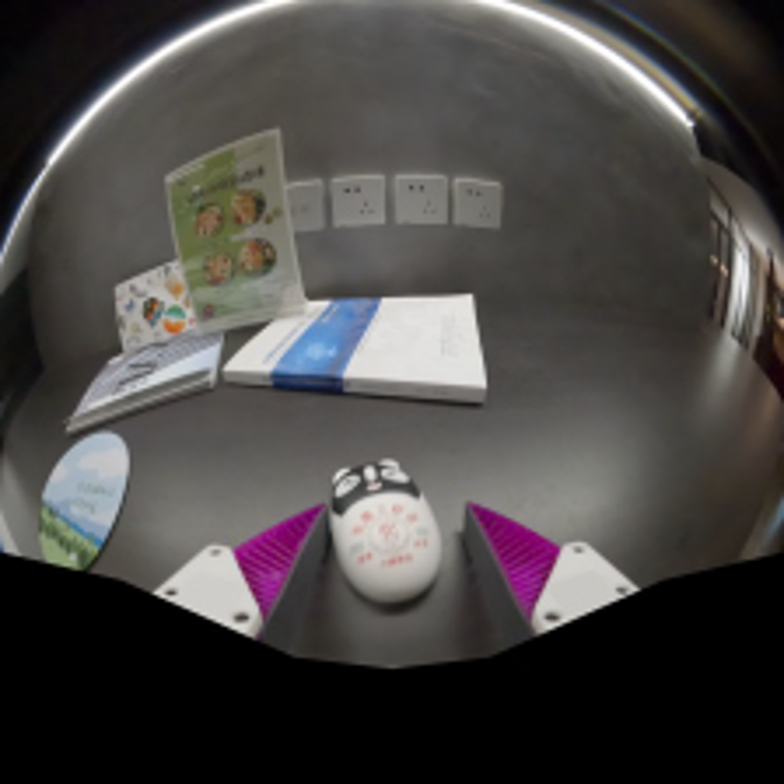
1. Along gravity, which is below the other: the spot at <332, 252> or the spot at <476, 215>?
The spot at <332, 252> is lower.
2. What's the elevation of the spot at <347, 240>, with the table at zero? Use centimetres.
It's 12.5 cm up.
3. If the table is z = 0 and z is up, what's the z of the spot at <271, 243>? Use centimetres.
It's 14.4 cm up.
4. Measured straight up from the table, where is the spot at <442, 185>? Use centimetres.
Its height is 22.1 cm.
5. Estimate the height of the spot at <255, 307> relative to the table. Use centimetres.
Its height is 4.4 cm.
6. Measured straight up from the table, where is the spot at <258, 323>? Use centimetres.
Its height is 1.6 cm.
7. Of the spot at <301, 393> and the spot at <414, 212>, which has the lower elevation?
The spot at <301, 393> is lower.
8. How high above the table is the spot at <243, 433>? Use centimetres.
Its height is 0.0 cm.
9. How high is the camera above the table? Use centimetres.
The camera is at 18.3 cm.
